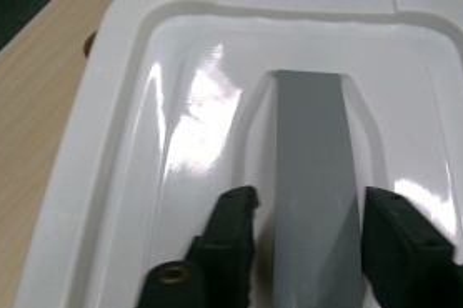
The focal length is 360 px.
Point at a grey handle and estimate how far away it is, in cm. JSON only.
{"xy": [313, 217], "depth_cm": 9.4}
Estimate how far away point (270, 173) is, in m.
0.115
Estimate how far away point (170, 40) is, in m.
0.148
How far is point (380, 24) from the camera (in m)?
0.158
